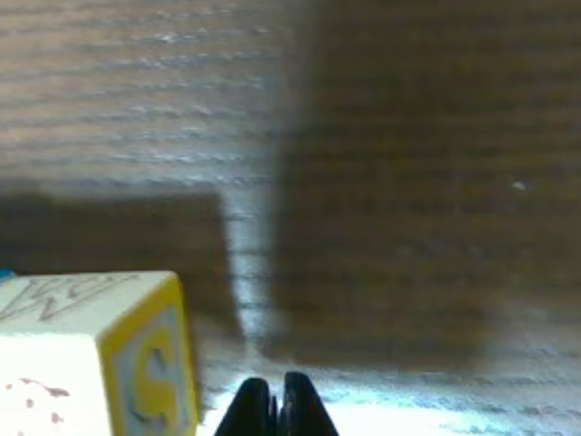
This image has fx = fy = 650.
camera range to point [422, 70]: 0.094 m
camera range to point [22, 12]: 0.103 m
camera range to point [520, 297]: 0.098 m
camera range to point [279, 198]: 0.102 m
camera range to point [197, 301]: 0.109 m
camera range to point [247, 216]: 0.104 m
